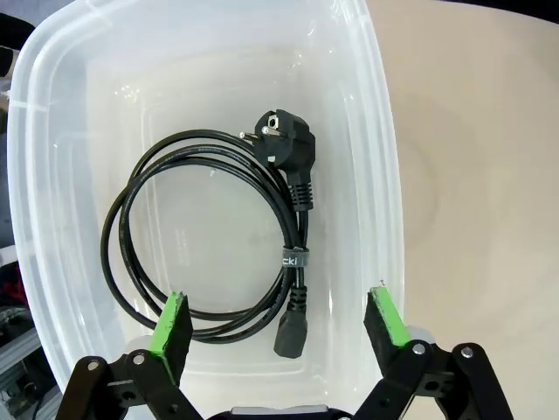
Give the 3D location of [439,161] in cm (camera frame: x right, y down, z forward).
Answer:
(13.2, -4.4, 23.5)

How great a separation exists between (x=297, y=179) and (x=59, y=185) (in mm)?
164

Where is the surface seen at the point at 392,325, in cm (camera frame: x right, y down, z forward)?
(4.3, 4.1, 10.8)

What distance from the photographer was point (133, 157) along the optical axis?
243 millimetres

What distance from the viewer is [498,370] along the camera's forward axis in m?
0.253

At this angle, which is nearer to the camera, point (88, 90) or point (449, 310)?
point (88, 90)

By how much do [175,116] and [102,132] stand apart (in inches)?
2.53

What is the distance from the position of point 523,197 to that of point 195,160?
0.949ft

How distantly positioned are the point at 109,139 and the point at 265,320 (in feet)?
0.634

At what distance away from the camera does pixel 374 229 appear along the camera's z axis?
14.3 centimetres

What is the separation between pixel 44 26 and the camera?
130mm

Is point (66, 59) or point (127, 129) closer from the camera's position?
point (66, 59)

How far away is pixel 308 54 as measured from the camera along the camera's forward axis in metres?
0.218

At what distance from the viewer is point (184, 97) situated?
0.771 feet

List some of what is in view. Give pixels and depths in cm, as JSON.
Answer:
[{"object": "box", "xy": [376, 131], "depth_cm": 13.3}]

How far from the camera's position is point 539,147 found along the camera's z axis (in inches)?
8.81

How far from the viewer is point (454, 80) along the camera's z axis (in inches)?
8.87

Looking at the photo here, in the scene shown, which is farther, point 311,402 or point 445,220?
point 311,402
